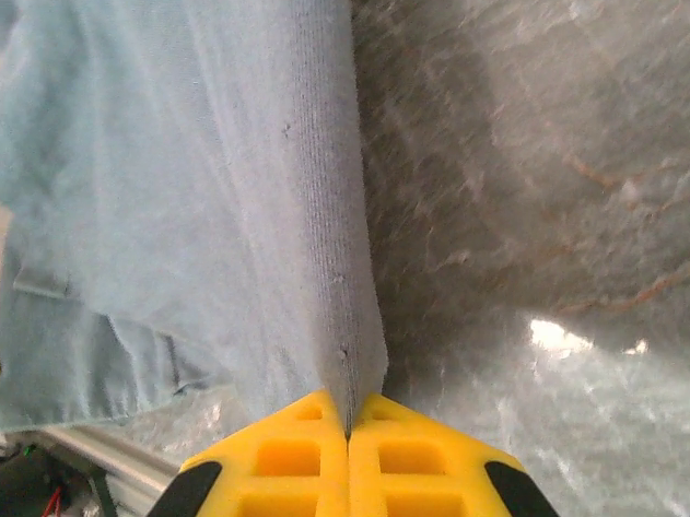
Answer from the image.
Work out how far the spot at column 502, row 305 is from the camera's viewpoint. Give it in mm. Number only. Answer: 119
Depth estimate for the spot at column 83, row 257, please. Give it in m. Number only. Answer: 0.232
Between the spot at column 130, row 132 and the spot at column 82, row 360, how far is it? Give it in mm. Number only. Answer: 144
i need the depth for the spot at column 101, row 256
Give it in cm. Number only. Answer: 22.0
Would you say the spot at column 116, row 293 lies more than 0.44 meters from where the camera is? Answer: no
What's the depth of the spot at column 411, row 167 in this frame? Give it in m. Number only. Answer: 0.123
